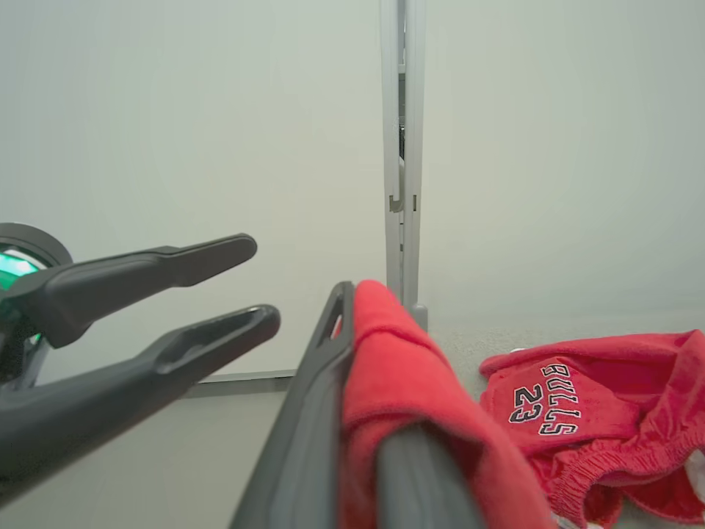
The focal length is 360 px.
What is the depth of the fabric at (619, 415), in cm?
25.3
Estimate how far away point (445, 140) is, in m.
0.74
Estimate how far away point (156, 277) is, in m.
0.14
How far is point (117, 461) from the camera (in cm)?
74.3
